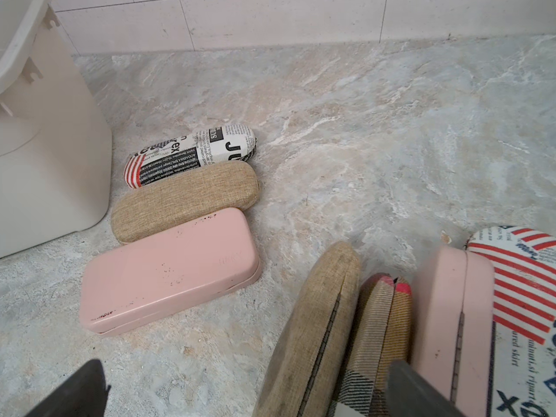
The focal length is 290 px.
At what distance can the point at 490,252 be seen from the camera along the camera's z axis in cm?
23.6

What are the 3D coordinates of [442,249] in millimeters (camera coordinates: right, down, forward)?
(101, 24, 199)

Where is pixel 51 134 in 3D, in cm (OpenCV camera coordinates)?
(-21.2, -6.5, 24.8)

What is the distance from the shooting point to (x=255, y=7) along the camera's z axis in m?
0.47

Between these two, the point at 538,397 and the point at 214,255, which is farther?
the point at 214,255

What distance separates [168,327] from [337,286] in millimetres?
157

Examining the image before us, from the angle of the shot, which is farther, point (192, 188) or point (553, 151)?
point (553, 151)

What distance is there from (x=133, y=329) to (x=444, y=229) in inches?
11.58

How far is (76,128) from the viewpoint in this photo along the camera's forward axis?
0.30 metres

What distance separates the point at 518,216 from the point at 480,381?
0.579ft

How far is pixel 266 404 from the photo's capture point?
17.0 cm

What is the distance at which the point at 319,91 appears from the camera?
0.41 metres

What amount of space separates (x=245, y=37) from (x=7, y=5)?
334 millimetres

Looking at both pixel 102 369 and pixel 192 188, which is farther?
pixel 192 188

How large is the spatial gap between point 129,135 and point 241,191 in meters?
0.24

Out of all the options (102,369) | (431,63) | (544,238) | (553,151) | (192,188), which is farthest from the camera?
(431,63)

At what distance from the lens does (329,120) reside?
1.241 feet

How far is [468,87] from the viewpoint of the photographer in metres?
0.38

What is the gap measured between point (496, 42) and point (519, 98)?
0.11 meters

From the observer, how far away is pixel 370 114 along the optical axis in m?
0.37

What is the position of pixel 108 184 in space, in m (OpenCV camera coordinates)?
(-0.222, -0.029, 0.355)

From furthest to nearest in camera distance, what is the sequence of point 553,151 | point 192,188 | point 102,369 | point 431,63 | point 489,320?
point 431,63
point 553,151
point 192,188
point 489,320
point 102,369

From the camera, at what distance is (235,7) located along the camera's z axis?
1.569 ft
